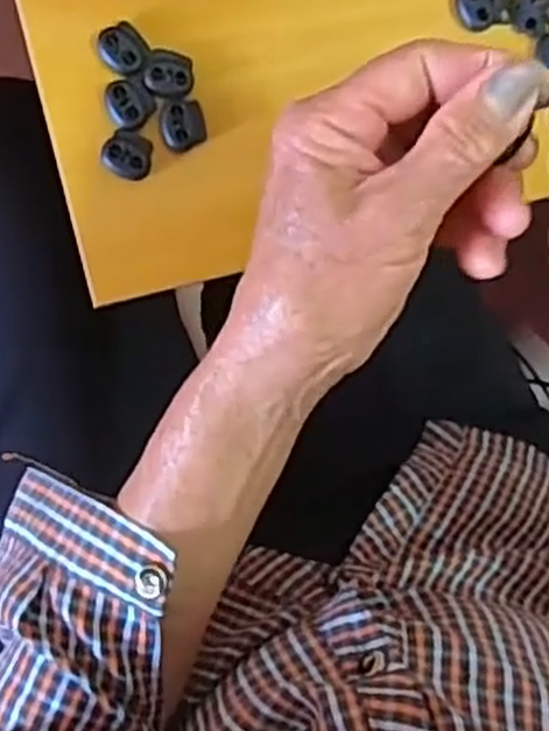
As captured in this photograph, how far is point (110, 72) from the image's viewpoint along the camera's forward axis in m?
0.384

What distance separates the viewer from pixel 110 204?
1.258 ft

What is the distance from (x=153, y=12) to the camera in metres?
0.388

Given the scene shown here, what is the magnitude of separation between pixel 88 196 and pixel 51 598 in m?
0.171

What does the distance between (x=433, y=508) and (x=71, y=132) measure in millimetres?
250

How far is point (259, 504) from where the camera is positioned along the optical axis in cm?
34.6

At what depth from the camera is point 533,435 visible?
541mm

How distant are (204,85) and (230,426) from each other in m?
0.164

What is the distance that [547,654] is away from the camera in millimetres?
357

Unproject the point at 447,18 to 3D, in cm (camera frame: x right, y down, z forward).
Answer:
(7.7, -15.6, 42.1)

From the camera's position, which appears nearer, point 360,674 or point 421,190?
point 421,190

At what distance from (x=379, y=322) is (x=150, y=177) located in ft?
0.457

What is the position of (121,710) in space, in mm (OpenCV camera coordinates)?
(-60, 136, 334)

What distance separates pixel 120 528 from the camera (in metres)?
0.330

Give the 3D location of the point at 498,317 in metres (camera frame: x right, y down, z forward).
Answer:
(0.132, -0.027, 0.544)

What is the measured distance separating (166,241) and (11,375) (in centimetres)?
11.4

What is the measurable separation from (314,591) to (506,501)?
0.121 meters

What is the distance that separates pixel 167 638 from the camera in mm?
337

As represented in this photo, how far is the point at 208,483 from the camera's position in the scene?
322mm
